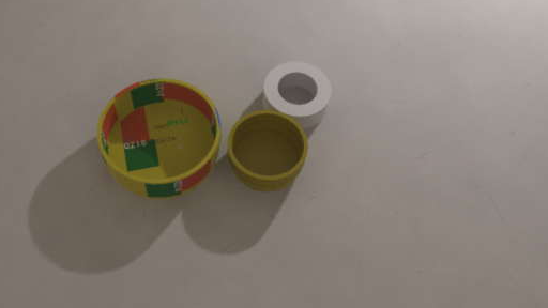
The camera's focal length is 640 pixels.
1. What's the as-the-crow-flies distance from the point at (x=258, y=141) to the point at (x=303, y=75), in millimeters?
68mm
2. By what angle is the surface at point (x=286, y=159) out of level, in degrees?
0°
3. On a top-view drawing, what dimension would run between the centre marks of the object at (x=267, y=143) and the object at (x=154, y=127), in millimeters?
81mm
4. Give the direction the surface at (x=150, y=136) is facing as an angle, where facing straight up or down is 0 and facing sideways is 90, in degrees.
0°
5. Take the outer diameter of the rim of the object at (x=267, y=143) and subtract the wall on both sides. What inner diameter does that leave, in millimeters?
54mm
